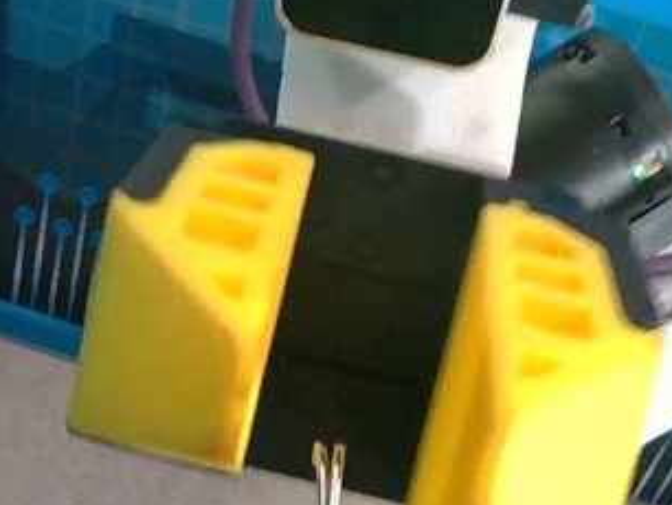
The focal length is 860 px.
Is it more than 55 cm from the camera to the surface at 523,167? Return JSON.
Answer: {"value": false}
Give me the range from the camera to the surface at 558,203. (Unit: cm) A rough figure will do. Return JSON.
Answer: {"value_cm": 15}
i need the depth for the surface at 370,222
(Unit: cm) A rough figure will do. Return JSON.
Answer: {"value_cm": 17}
